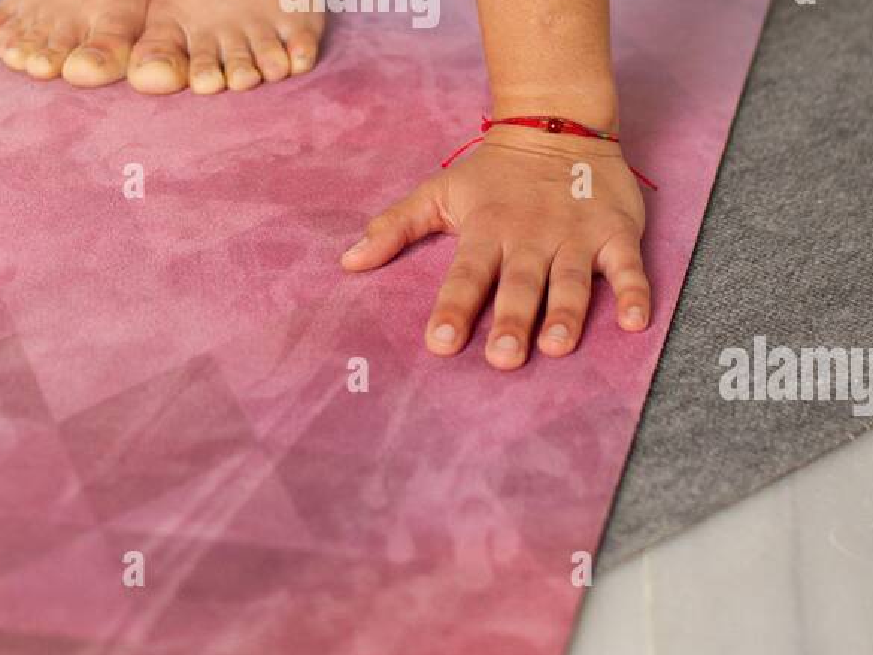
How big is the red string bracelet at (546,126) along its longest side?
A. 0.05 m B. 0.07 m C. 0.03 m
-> B
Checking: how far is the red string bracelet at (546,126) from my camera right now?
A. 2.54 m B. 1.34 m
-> B
